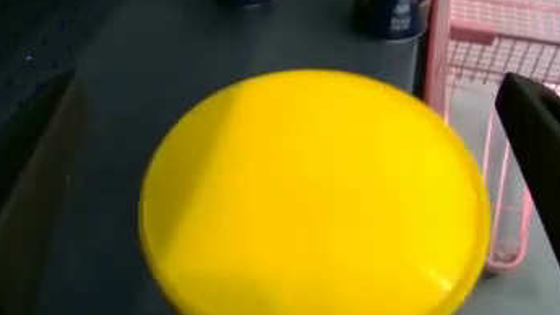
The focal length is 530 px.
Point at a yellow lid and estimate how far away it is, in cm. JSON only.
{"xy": [323, 289], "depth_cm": 9.4}
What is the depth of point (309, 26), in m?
0.487
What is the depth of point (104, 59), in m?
0.465
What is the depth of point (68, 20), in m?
0.448
